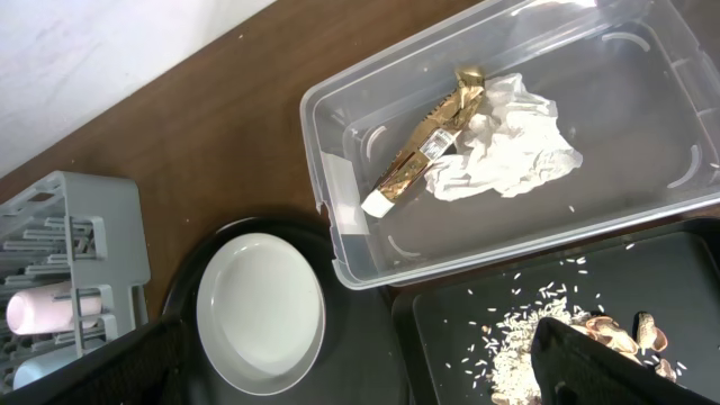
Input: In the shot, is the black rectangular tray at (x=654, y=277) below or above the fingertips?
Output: above
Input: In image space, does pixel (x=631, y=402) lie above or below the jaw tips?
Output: below
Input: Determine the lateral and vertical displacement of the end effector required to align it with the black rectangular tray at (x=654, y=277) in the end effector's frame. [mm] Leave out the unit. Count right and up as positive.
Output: [243, -109]
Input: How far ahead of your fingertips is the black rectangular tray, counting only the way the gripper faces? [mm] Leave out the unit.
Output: 175
